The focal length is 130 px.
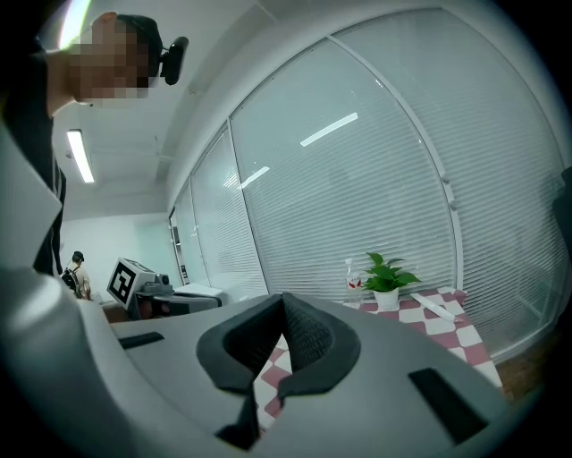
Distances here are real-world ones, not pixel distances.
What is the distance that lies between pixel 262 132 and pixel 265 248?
0.840 m

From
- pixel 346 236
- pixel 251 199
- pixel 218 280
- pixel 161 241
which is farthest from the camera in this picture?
pixel 161 241

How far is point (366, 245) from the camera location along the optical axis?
1.855ft

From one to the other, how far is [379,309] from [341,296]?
9.11 inches

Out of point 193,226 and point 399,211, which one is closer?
point 399,211

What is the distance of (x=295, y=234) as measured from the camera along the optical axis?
787 millimetres

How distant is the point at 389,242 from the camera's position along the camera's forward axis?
50.5 cm

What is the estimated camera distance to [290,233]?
0.803 m

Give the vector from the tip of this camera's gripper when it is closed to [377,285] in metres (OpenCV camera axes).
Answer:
(0.355, 0.168, 0.317)

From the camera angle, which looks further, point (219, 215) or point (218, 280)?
point (218, 280)

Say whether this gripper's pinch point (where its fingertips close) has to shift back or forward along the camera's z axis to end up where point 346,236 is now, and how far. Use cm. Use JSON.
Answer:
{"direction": "forward", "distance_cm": 51.4}

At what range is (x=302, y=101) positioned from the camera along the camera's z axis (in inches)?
25.93

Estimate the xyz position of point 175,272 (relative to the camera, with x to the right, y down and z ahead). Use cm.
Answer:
(-252.7, 105.7, 253.7)

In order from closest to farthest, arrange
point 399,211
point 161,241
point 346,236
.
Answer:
point 399,211 → point 346,236 → point 161,241

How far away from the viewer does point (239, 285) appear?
115.1 cm

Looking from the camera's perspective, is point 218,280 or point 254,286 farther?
point 218,280

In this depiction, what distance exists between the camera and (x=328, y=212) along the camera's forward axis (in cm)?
66.3

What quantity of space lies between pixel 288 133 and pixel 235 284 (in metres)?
1.303

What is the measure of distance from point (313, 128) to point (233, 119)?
89.9 centimetres

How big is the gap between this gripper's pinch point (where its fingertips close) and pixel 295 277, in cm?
76.1

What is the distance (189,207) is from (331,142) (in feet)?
6.511

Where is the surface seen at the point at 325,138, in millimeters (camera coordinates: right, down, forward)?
(216, -468, 621)

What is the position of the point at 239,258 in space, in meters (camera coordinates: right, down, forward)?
(-0.379, 0.265, 1.095)

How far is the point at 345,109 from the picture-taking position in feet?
1.747

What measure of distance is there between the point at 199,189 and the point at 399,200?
1907 millimetres

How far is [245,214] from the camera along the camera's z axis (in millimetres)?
1008

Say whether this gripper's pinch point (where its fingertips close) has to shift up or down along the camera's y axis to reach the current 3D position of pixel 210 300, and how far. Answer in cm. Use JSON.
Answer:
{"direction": "down", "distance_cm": 6.2}
